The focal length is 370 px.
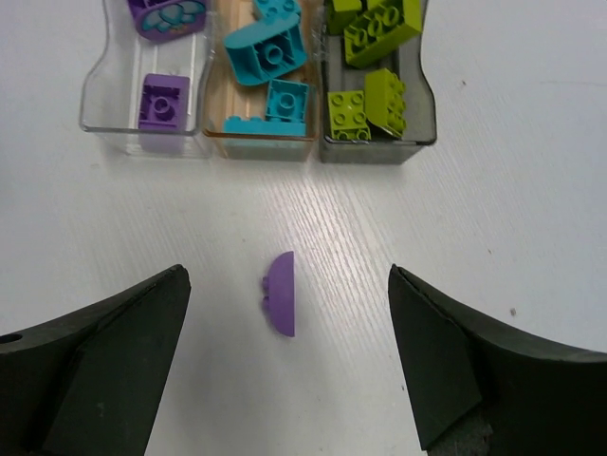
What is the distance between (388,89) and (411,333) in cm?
22.9

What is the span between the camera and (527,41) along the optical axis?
343mm

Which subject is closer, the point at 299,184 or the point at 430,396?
the point at 430,396

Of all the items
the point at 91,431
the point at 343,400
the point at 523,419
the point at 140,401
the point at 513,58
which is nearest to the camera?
the point at 523,419

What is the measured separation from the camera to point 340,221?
0.316 meters

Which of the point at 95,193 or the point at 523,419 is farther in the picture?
the point at 95,193

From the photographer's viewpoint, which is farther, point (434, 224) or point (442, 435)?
point (434, 224)

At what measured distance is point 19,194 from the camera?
0.991 feet

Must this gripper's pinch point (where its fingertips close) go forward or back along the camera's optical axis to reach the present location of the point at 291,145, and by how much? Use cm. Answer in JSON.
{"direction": "forward", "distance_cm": 12.1}

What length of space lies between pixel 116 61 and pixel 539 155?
1.261 feet

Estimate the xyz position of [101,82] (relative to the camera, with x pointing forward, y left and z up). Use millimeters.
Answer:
(301, 166, 124)

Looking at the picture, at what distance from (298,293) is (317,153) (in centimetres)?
12.0

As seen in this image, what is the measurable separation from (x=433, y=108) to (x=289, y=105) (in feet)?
0.379

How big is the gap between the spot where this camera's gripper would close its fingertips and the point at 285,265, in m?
0.130

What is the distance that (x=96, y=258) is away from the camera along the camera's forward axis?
0.987ft

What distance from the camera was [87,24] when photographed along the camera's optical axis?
320 mm

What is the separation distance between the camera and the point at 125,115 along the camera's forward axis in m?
0.314

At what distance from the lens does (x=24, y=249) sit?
0.978 ft

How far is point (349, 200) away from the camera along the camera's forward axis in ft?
1.046

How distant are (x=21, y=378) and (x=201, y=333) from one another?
9.75 inches

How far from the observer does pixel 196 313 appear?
0.302 m

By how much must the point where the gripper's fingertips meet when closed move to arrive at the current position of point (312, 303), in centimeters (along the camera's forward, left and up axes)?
(15.9, -1.4, -4.1)

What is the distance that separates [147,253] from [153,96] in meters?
0.128

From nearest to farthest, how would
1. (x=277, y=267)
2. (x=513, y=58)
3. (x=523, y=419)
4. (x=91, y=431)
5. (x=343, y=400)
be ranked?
(x=523, y=419) < (x=91, y=431) < (x=277, y=267) < (x=343, y=400) < (x=513, y=58)

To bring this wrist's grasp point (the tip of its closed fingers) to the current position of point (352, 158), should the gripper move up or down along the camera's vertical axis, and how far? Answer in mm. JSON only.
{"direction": "up", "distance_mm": 78}

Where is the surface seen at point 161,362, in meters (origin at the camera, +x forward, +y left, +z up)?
(0.122, 0.047, -0.042)

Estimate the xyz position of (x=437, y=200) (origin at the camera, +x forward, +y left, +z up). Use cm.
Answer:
(32.3, -11.7, 2.8)
